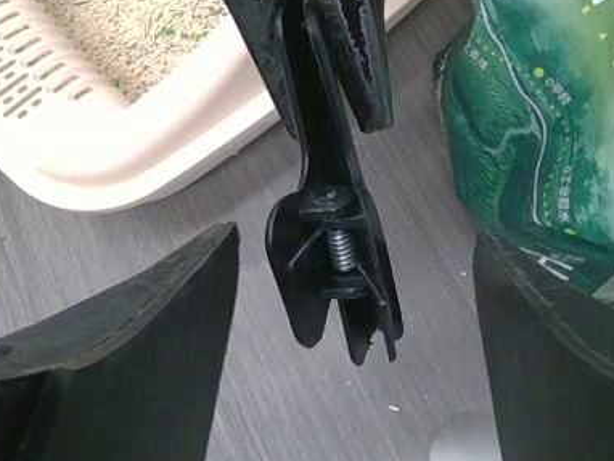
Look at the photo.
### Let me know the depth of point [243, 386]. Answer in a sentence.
Measured from the camera, point [243, 386] is 0.402 m away.

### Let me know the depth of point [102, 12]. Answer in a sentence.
Measured from the camera, point [102, 12] is 0.466 m away.

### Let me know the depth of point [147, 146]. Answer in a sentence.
Measured from the camera, point [147, 146] is 0.338 m away.

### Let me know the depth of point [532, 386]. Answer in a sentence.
Measured from the camera, point [532, 386] is 0.093 m away.

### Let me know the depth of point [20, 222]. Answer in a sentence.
Measured from the camera, point [20, 222] is 0.443 m away.

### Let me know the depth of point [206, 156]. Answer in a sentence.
Measured from the camera, point [206, 156] is 0.350 m away.

